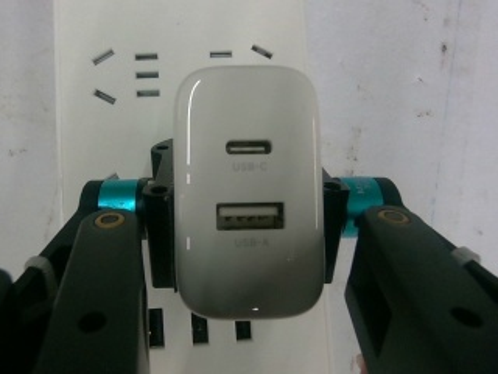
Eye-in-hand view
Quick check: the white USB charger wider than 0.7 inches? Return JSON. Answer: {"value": true}
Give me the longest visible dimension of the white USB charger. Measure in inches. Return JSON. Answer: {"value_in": 2.3}
